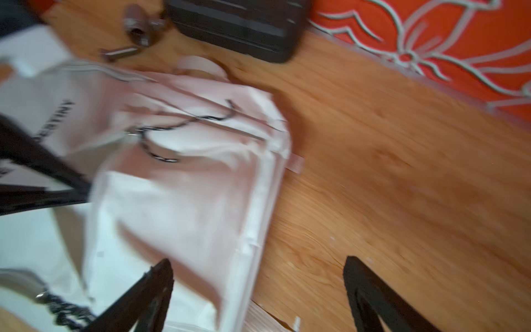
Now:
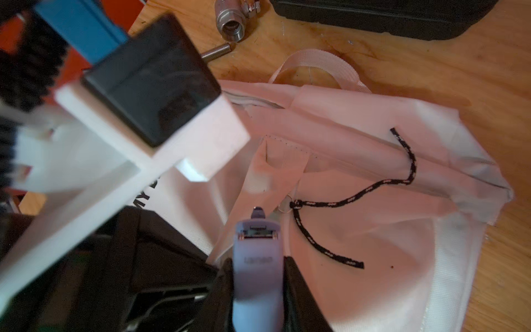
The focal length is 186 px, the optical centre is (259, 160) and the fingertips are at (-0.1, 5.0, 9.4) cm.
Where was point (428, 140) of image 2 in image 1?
[253, 109]
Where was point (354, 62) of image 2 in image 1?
[230, 71]
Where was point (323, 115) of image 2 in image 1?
[188, 90]
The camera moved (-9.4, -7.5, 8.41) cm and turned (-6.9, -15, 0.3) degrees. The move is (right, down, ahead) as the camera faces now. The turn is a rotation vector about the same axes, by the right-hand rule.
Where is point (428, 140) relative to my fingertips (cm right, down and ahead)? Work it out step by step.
Match in image 1: (253, 109)
Lens distortion: small
Without the rotation = (253, 109) rotated by (6.9, 15, -0.3) degrees = (303, 82)
Shift in x = 303 - 428 = -125 px
Pixels from centre = 303 - 259 = 44 px
Depth = (focal length × move right - pixels from centre × move ahead) / shift = (186 × (-9.4) - 44 × 8.41) / (-125) = (-1748.4 - 370.04) / (-125) = -2118.44 / (-125) = 16.9 cm
Right of the camera = (x - centre x) × depth / focal length = (428 - 259) × 16.9 / 186 = 15.4 cm
Down from the camera = (y - centre y) × depth / focal length = (140 - 160) × 16.9 / 186 = -1.8 cm
Offset = (right, down, depth) - fingertips = (15.4, -1.8, 16.9) - (-0.1, 5.0, 9.4) = (15.5, -6.8, 7.5) cm
Between the fingers? no
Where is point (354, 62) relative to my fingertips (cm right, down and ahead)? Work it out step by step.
Match in image 1: (230, 71)
Lens distortion: small
Without the rotation = (230, 71) rotated by (6.9, 15, -0.3) degrees = (278, 42)
Shift in x = 278 - 354 = -76 px
Pixels from centre = 278 - 259 = 19 px
Depth = (focal length × move right - pixels from centre × move ahead) / shift = (186 × (-9.4) - 19 × 8.41) / (-76) = (-1748.4 - 159.79) / (-76) = -1908.19 / (-76) = 25.1 cm
Right of the camera ≈ 12.8 cm
Down from the camera ≈ -12.4 cm
Offset = (right, down, depth) - fingertips = (12.8, -12.4, 25.1) - (-0.1, 5.0, 9.4) = (12.9, -17.4, 15.7) cm
Between the fingers? no
